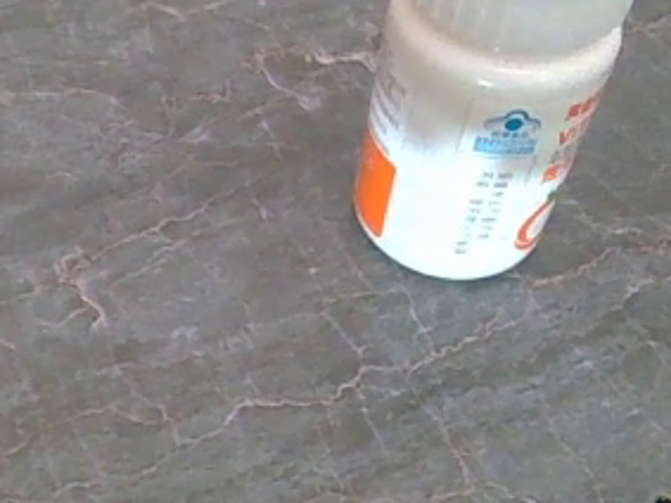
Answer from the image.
farther from camera (the spot at pixel (8, 160) vs the white capped bottle @ (503, 69)) = spot at pixel (8, 160)
measured depth of the spot at pixel (245, 304) (cm) = 21.0
the spot at pixel (622, 10) z distance from camera (cm) = 17.1
the spot at pixel (563, 340) camera depth (cm) = 21.5
the spot at pixel (454, 475) depth (cm) = 19.1
viewer distance to the spot at pixel (392, 55) (cm) = 18.6
depth at the spot at pixel (627, 96) (cm) = 27.0
